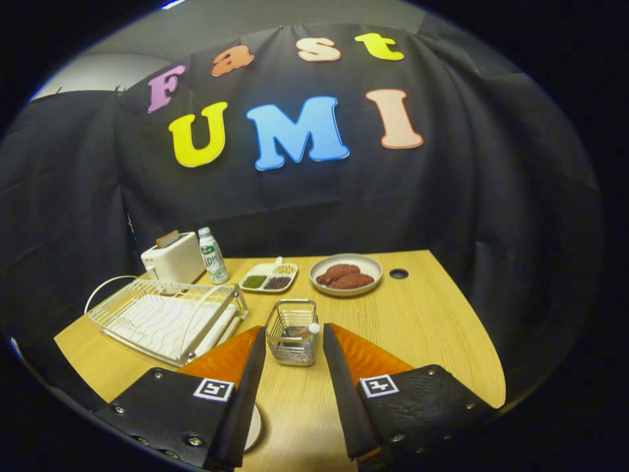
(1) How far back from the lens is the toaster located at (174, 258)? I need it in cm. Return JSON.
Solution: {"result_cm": 54.1}
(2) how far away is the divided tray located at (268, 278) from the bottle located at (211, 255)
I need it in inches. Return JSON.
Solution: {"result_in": 7.3}
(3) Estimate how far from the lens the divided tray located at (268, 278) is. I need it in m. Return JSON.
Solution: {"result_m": 0.603}
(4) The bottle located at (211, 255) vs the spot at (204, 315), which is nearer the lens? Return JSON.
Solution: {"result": "spot at (204, 315)"}
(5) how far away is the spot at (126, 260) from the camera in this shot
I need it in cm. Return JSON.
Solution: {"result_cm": 80.9}
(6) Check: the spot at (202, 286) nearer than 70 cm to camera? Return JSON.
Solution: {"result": true}
